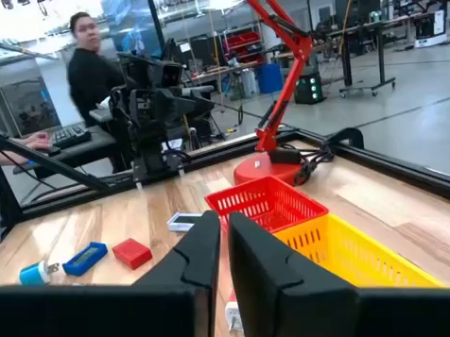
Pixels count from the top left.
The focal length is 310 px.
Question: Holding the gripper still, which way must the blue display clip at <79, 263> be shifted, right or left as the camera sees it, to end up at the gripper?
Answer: right

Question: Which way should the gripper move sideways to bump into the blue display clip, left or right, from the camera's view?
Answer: left

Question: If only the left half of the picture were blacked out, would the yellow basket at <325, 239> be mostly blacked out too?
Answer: no

